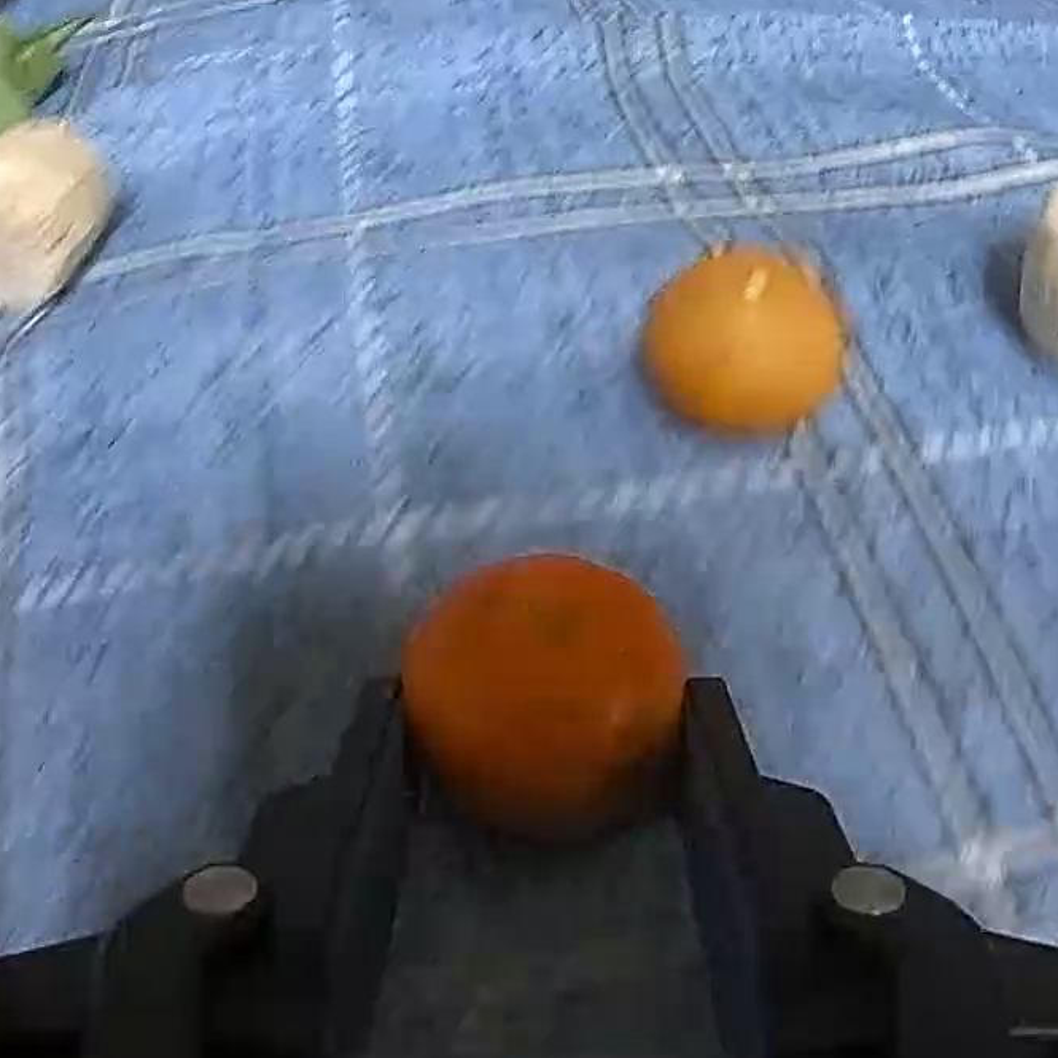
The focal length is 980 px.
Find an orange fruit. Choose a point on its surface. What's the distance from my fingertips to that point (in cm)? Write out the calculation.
Where the fingertips would meet: pixel (543, 708), depth ≈ 13.1 cm
Orange fruit: pixel (549, 670), depth ≈ 10.7 cm
Forward = object depth − fingertip depth = 10.7 − 13.1 = -2.4 cm
Right of the fingertips ≈ 0.1 cm
Down from the fingertips ≈ -1.1 cm
Distance = √(forward² + right² + down²) = √((-2.4)² + 0.1² + (-1.1)²) = 2.6 cm
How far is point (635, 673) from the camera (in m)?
0.11
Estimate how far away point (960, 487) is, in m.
0.15
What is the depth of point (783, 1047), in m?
0.06
